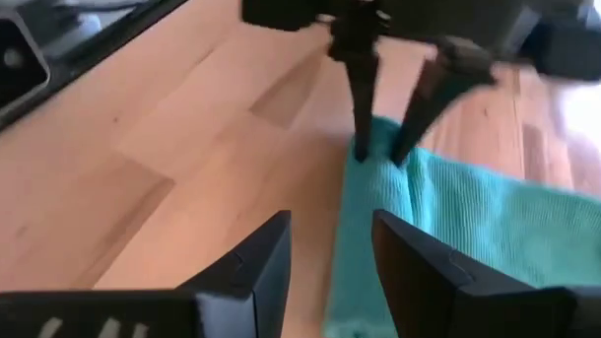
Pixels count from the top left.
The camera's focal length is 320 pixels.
Input: What's the range from the camera to the spot at (315, 76), in cm?
Output: 24.8 cm
Input: what is distance of the spot at (48, 58) to the camera
[cm]
Output: 17.8 cm
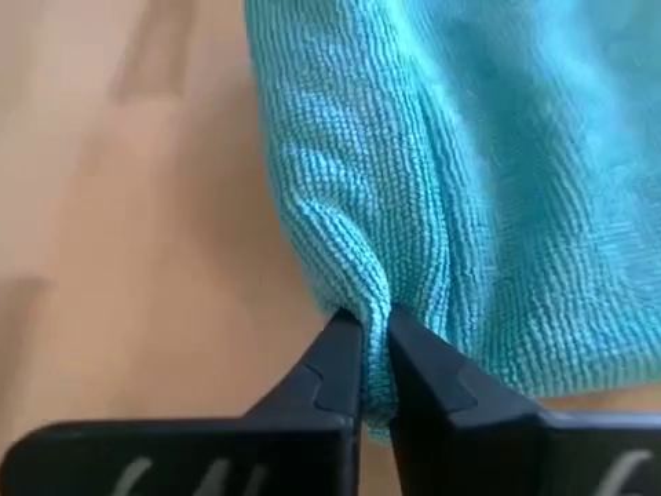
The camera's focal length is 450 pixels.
Input: What's the range from the camera to the spot at (126, 434), in cm?
Output: 3.4 cm
Input: what is distance of the spot at (439, 404) to the camera
[cm]
Output: 6.1 cm
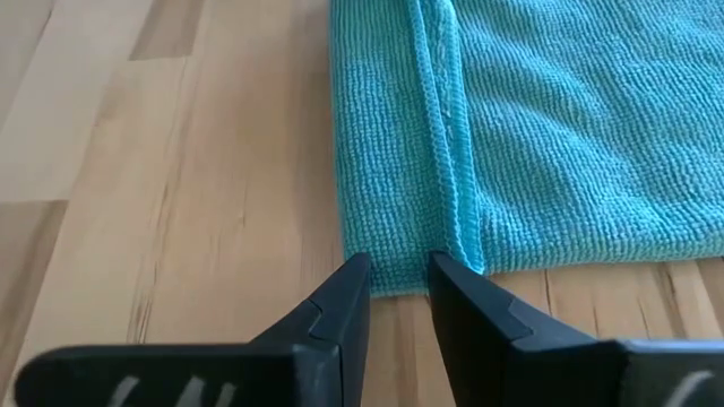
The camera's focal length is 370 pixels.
Input: What's the range from the camera to the spot at (388, 274), in cm?
Output: 10.8 cm
Input: what is distance of the spot at (491, 183) to the camera
[cm]
Output: 11.8 cm
